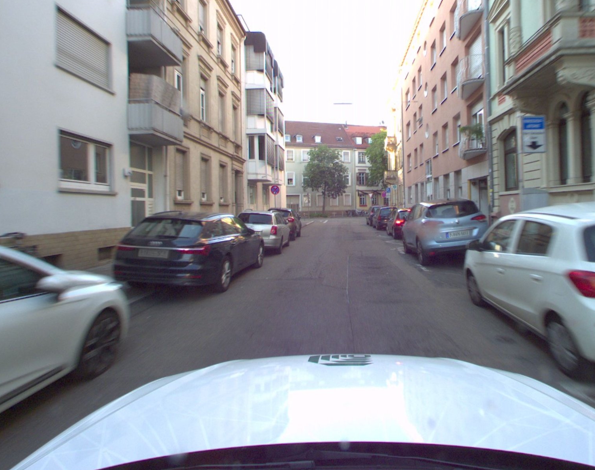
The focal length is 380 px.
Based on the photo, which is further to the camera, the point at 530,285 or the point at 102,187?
the point at 102,187

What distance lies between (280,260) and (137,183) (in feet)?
16.9

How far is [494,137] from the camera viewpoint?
44.6 ft

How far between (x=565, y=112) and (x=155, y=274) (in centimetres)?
1086

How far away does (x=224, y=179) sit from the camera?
20489 millimetres

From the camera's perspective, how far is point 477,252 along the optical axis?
5347 mm

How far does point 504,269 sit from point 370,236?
14.5 metres

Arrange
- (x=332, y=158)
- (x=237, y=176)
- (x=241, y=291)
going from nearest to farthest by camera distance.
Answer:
(x=241, y=291) → (x=237, y=176) → (x=332, y=158)

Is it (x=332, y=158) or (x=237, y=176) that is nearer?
(x=237, y=176)

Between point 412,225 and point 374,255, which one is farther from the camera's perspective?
point 374,255

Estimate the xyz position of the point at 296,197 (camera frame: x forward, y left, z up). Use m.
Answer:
(65.57, -0.14, 6.45)

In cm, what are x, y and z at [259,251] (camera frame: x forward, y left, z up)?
(1025, 95, -41)

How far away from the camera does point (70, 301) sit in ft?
11.4

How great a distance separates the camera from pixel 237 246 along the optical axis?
315 inches

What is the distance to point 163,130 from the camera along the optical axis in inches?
470

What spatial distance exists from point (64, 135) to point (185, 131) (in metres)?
6.31

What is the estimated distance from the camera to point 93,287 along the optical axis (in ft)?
12.7

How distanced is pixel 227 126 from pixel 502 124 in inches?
533

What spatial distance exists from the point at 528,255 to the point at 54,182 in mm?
9049

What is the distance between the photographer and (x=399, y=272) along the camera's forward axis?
28.1ft

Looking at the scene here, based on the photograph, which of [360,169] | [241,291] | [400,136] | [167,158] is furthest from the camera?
[360,169]

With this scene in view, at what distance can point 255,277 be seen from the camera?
873 cm

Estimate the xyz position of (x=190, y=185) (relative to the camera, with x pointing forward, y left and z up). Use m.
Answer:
(15.78, 4.19, 1.98)
